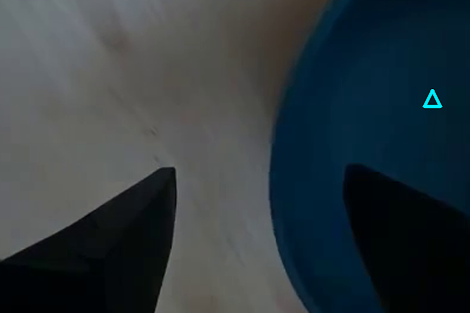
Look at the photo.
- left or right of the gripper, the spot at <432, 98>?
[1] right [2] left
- [1] right
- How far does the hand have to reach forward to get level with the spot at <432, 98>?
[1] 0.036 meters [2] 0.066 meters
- [2] 0.066 meters
